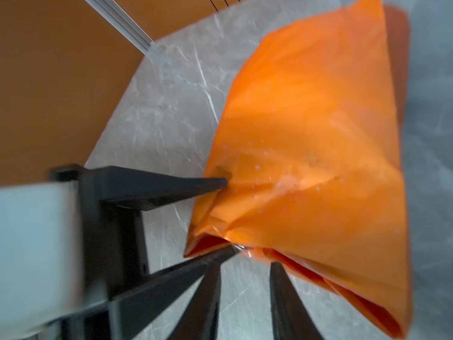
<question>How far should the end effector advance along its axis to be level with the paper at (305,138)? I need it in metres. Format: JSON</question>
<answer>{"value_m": 0.061}</answer>
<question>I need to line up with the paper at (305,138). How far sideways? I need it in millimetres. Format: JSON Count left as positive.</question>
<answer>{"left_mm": -42}</answer>
